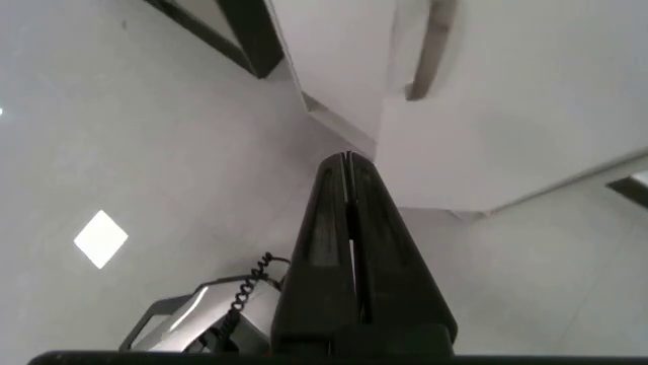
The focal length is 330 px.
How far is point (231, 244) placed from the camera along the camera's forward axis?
3.099 ft

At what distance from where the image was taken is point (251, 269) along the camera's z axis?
3.029 feet

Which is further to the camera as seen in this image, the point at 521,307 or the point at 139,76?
the point at 139,76

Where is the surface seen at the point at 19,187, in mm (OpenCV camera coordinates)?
(-962, 20, 1045)

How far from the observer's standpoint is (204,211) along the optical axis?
97.6 centimetres

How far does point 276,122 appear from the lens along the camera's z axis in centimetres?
101.1

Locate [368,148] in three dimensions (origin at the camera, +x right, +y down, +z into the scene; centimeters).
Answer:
(13.2, -9.3, 95.2)

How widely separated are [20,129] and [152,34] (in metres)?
0.537

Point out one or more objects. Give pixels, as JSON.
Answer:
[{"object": "door handle", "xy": [430, 51]}]

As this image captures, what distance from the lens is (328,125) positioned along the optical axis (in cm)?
99.0

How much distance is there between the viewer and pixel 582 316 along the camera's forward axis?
2.476 ft

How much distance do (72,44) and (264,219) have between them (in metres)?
0.966

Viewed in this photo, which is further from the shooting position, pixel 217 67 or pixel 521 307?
pixel 217 67

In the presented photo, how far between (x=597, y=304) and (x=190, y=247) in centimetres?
103.8

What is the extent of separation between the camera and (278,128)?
39.58 inches

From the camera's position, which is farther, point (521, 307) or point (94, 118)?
point (94, 118)

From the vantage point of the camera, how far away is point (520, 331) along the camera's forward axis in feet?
2.515

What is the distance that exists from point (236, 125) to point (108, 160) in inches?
16.73
